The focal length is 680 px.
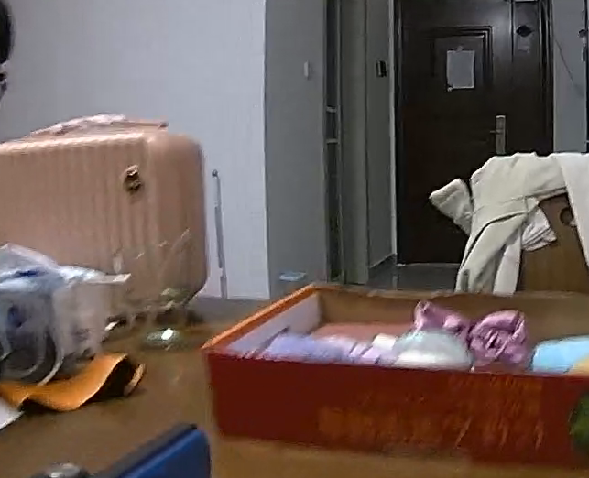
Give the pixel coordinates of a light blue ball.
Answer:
(577, 354)

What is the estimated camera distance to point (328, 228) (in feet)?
13.10

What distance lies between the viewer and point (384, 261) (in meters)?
5.04

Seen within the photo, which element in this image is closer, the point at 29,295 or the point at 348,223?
the point at 29,295

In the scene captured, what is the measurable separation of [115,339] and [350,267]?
11.998 feet

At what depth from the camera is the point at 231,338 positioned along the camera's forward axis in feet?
1.72

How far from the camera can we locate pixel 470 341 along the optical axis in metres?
0.59

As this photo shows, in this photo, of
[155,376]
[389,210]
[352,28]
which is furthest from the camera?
[389,210]

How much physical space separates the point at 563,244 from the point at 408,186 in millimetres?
3839

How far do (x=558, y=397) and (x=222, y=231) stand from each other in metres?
2.87

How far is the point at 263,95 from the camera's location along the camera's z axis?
3066 mm

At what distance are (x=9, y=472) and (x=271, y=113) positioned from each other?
2.81 m

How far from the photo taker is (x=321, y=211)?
383.4cm

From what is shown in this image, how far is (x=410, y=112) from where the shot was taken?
5.00 metres

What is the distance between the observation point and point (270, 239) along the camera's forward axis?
319.7cm

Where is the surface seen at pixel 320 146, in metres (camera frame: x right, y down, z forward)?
(0.136, -0.510, 3.778)

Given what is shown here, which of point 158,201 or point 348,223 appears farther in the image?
point 348,223

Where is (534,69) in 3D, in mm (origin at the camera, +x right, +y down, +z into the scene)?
(1694, -1251, 4608)
